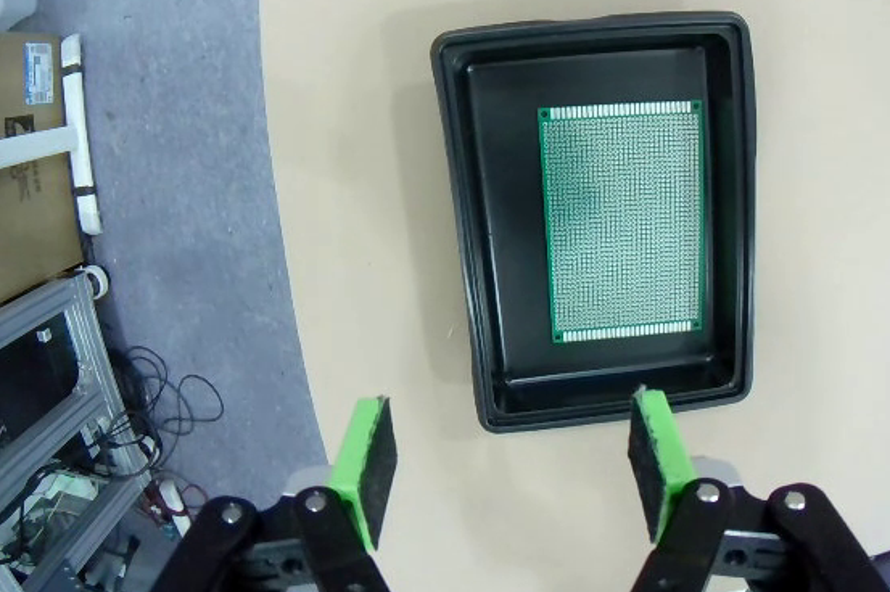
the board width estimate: 7.9 centimetres
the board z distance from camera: 28.1 centimetres
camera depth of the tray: 28.2 centimetres
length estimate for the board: 11.9 centimetres
